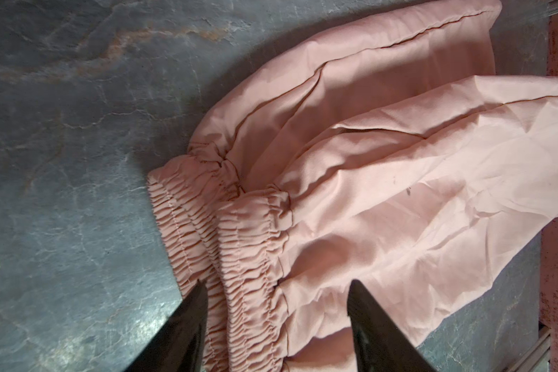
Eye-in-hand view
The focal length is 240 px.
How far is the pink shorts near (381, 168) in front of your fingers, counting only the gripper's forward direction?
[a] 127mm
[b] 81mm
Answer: b
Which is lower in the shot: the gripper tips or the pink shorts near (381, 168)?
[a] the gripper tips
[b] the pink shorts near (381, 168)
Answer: a
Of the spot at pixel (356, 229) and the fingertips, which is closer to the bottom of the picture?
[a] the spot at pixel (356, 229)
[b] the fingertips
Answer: b
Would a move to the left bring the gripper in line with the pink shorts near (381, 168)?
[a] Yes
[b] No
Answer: b
